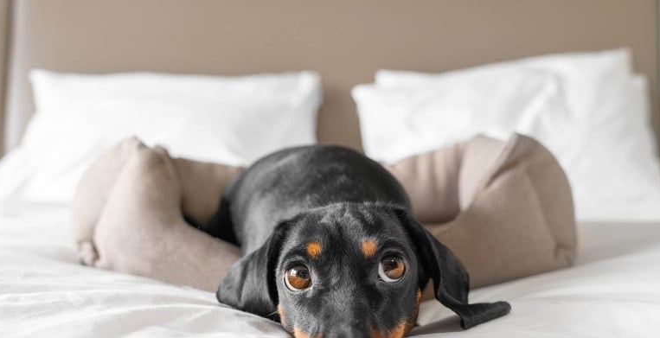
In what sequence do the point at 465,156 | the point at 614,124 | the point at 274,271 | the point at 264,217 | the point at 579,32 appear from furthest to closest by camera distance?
the point at 579,32, the point at 614,124, the point at 465,156, the point at 264,217, the point at 274,271

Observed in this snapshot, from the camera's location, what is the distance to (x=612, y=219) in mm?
2074

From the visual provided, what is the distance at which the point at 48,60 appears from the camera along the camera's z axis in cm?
307

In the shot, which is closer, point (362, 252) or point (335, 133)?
point (362, 252)

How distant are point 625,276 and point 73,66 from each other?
248 cm

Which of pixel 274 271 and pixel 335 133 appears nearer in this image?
pixel 274 271

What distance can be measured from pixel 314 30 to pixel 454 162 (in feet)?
4.70

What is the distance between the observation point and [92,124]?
2.54m

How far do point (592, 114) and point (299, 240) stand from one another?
1.80 m

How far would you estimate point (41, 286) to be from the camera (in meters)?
1.10

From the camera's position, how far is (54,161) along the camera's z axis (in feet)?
8.19

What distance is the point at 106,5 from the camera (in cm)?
310

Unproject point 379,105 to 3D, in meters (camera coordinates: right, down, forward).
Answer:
(0.19, -0.24, 2.74)

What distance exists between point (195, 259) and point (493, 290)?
56 cm

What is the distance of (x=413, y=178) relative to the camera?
1854 millimetres

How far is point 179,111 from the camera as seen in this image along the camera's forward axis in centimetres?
257

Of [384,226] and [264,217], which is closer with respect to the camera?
[384,226]

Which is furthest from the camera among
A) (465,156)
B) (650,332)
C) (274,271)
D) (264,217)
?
(465,156)

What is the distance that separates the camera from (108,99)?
2.63m

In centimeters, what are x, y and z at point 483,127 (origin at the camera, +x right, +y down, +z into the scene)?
(53, -14, 252)

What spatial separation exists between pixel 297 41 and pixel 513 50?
90cm

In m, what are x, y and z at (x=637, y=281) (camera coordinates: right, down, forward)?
(0.51, 0.19, 1.20)

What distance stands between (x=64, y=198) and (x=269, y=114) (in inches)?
30.1
